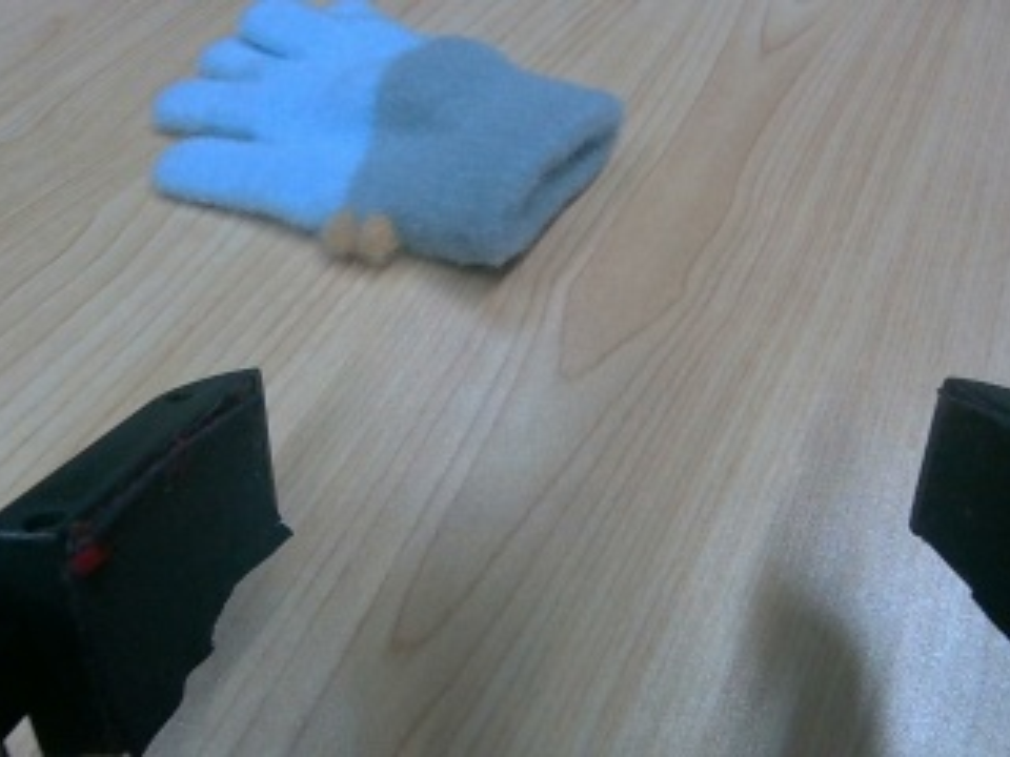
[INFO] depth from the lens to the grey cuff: 6.1 inches
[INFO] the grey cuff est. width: 2.1 inches
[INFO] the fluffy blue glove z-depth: 6.6 inches
